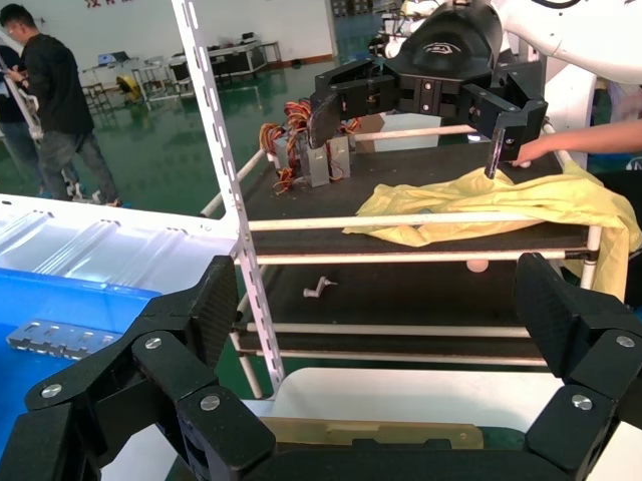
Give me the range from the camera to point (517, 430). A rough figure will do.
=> 68 centimetres
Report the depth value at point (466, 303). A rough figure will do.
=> 147 centimetres
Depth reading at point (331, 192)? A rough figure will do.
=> 145 centimetres
